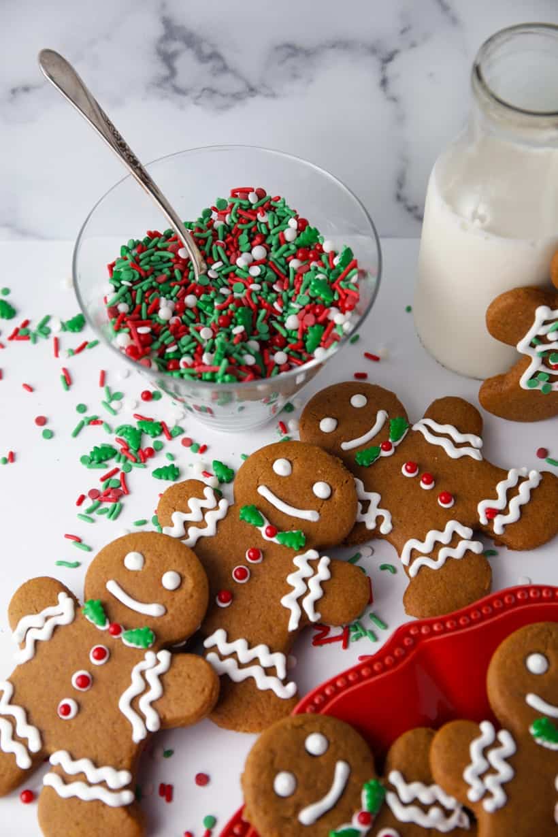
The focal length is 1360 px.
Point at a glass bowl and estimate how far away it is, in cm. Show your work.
Location: (190, 199)
Opposite edges: (88, 319), (359, 201)
Apparent size = √((359 - 88)² + (319 - 201)²) = 296 px
Actual size ≈ 10.6 cm
Depth = focal length × actual size / apparent size = 1360 × 10.6 / 296 = 48.7 cm
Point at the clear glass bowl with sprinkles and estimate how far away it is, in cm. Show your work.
Location: (246, 281)
Opposite edges: (80, 304), (379, 254)
Apparent size = √((379 - 80)² + (304 - 254)²) = 303 px
Actual size ≈ 10.6 cm
Depth = focal length × actual size / apparent size = 1360 × 10.6 / 303 = 47.6 cm
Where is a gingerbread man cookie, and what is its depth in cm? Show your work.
Location: (268, 570)
Opposite edges: (248, 731), (285, 442)
Apparent size = √((285 - 248)² + (731 - 442)²) = 291 px
Actual size ≈ 9.7 cm
Depth = focal length × actual size / apparent size = 1360 × 9.7 / 291 = 45.3 cm
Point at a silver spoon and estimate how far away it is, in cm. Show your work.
Location: (116, 141)
Opposite edges: (43, 50), (204, 270)
Apparent size = √((204 - 43)² + (270 - 50)²) = 273 px
Actual size ≈ 9.2 cm
Depth = focal length × actual size / apparent size = 1360 × 9.2 / 273 = 45.8 cm
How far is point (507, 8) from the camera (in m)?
0.459
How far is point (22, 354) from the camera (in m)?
0.515
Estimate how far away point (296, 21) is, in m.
0.465
